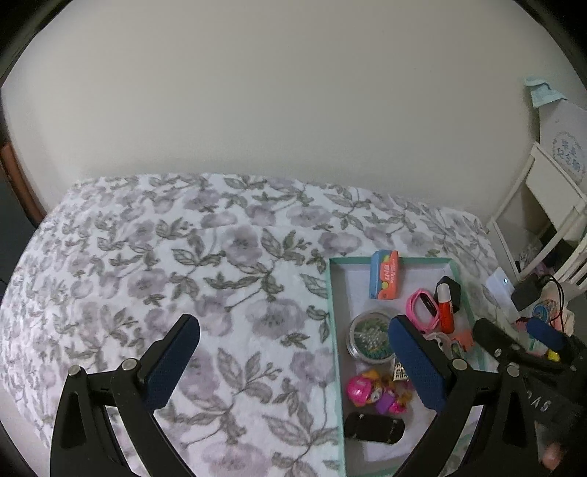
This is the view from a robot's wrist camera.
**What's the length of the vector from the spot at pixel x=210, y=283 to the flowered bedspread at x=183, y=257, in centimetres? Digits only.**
7.1

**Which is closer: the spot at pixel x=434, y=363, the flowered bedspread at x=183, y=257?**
spot at pixel x=434, y=363

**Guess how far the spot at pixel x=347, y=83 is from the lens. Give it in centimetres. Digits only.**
31.5

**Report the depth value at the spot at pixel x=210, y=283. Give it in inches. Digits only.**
12.0

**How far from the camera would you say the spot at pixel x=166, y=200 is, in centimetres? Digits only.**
41.1

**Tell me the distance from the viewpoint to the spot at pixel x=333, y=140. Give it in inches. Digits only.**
15.9

